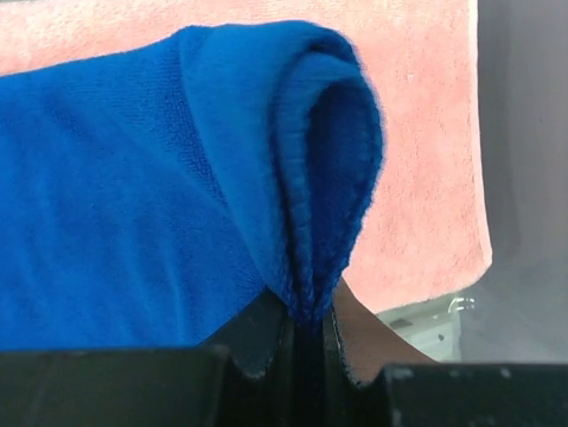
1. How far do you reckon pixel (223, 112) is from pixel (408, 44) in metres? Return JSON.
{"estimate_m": 0.175}
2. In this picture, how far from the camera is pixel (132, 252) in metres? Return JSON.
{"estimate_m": 0.186}
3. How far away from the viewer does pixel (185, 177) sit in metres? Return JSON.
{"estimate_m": 0.169}
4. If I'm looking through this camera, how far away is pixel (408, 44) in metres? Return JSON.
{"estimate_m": 0.260}
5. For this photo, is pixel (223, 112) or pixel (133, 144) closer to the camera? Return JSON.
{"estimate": "pixel (223, 112)"}
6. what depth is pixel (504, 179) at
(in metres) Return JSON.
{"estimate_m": 0.293}
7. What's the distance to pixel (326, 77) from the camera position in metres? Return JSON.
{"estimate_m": 0.109}
